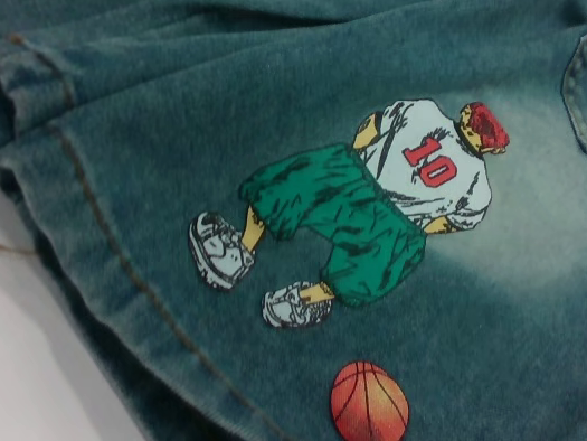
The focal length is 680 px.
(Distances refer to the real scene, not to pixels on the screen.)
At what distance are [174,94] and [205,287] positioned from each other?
5.8cm

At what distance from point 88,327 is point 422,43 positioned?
0.558 feet

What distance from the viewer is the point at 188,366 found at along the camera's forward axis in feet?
0.610

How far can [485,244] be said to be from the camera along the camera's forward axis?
26.0cm

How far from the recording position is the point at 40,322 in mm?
178

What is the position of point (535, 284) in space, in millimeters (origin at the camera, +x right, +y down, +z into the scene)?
(92, 25, 262)

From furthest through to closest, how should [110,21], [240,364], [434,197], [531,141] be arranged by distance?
1. [531,141]
2. [434,197]
3. [110,21]
4. [240,364]

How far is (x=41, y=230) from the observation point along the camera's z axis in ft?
0.594

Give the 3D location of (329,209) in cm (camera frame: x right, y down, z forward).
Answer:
(1.2, -0.4, 23.1)

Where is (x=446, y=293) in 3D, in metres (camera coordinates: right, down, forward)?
(0.054, 0.026, 0.239)

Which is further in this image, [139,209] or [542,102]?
[542,102]

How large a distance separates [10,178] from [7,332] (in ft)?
0.137

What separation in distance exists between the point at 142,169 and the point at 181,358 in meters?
0.055

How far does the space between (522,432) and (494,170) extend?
107mm

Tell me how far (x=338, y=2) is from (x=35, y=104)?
13.7 cm

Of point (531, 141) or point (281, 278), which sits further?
point (531, 141)

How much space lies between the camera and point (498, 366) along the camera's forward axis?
0.772ft

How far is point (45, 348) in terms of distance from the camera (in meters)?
0.176

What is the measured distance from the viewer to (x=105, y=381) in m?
0.179

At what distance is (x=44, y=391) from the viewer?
17.2 cm

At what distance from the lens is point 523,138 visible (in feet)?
0.991

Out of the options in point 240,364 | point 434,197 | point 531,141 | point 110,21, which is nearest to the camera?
point 240,364

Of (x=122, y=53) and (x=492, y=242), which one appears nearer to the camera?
(x=122, y=53)
